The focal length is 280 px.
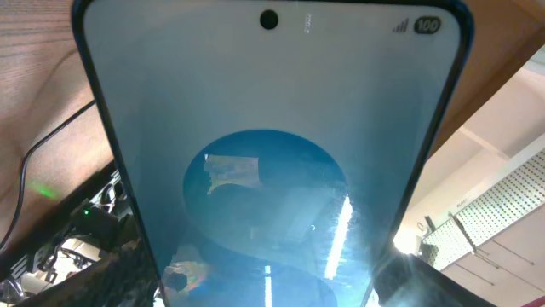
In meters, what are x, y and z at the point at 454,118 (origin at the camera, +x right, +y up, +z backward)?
(0.543, 0.107, -0.822)

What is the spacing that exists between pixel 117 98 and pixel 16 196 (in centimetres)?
40.2

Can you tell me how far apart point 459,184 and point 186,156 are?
8.450 ft

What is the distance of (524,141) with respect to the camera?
1.751 m

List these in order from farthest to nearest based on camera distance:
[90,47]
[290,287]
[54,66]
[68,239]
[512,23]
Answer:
1. [512,23]
2. [68,239]
3. [54,66]
4. [290,287]
5. [90,47]

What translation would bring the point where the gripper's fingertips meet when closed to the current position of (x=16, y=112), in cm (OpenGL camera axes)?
(-25.4, 7.4, -17.7)

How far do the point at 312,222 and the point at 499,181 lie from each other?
7.488 feet

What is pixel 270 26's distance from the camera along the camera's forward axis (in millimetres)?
55

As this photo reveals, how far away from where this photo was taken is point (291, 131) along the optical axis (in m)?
0.068

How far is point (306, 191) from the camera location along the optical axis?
0.252ft

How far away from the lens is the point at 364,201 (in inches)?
3.10

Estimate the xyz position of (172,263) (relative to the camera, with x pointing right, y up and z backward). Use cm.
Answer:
(-3.3, -3.6, -8.9)

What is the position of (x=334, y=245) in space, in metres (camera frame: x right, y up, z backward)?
(0.019, -0.029, -0.087)

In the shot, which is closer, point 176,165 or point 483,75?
point 176,165

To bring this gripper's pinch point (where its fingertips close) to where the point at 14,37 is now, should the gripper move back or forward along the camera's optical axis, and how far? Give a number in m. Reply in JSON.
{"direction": "forward", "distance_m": 0.133}

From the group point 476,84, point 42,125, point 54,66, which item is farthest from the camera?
point 476,84

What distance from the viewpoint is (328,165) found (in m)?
0.073

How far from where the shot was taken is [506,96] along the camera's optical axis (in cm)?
170.4

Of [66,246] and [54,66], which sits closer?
[54,66]

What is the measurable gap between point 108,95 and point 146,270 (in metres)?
0.053

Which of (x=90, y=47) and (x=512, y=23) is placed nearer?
(x=90, y=47)

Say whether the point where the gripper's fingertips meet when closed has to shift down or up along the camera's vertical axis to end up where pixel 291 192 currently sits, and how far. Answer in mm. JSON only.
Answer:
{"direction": "up", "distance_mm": 23}

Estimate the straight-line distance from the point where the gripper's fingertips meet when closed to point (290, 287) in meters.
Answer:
0.015

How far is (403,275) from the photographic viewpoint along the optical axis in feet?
0.261

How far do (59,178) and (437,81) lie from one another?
20.19 inches

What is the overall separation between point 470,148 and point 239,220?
2.551m

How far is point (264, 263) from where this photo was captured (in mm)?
90
